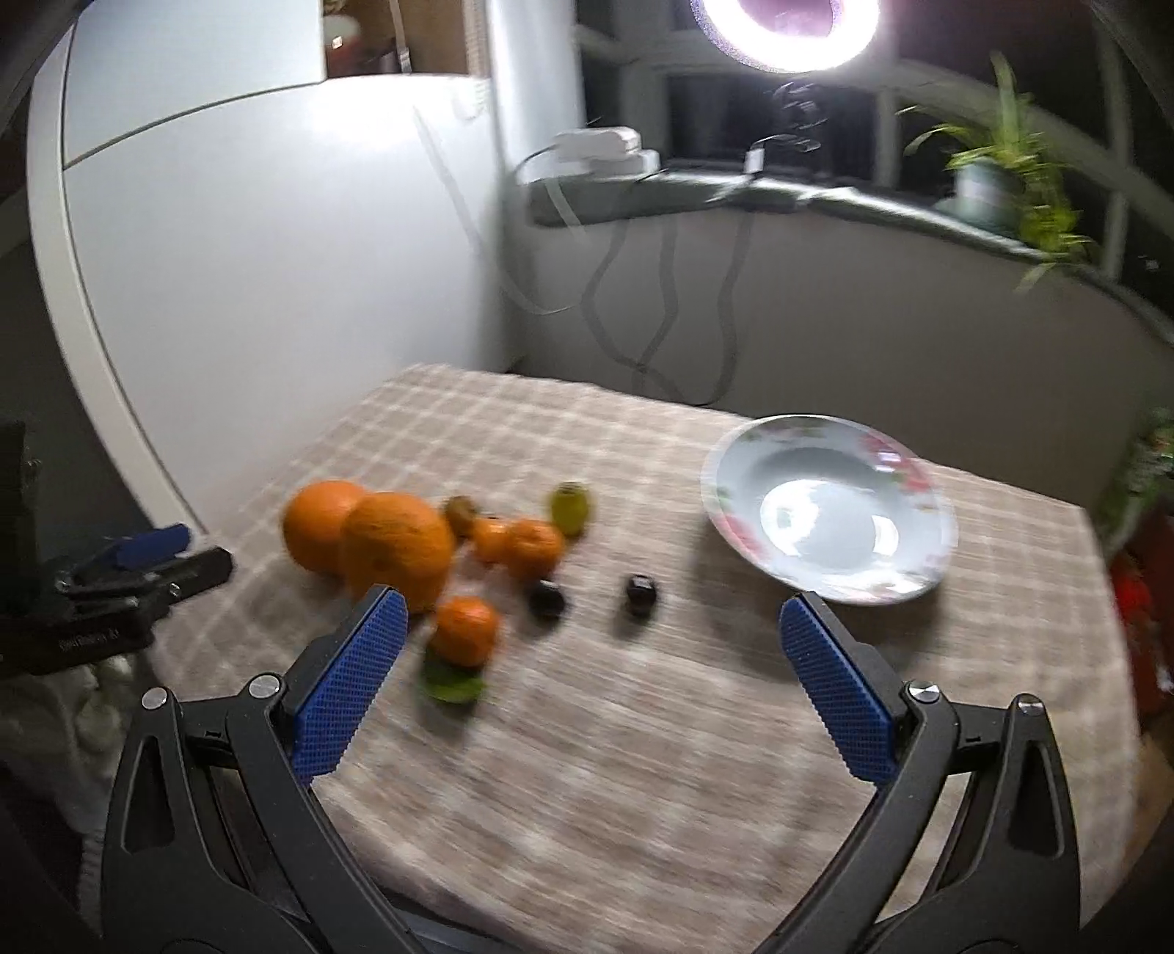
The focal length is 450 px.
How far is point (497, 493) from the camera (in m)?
0.343
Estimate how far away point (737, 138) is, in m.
1.052
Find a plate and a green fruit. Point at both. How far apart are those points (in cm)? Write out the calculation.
Plate: at (833, 508), depth ≈ 29.1 cm
Green fruit: at (569, 501), depth ≈ 29.4 cm
Difference across the image ≈ 18.9 cm
Depth difference = 29.4 - 29.1 = 0.3 cm
Straight-line distance = sqrt(difference across the image^2 + depth difference^2) = sqrt(18.9^2 + 0.3^2) = 18.9 cm
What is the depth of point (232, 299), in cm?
31.9
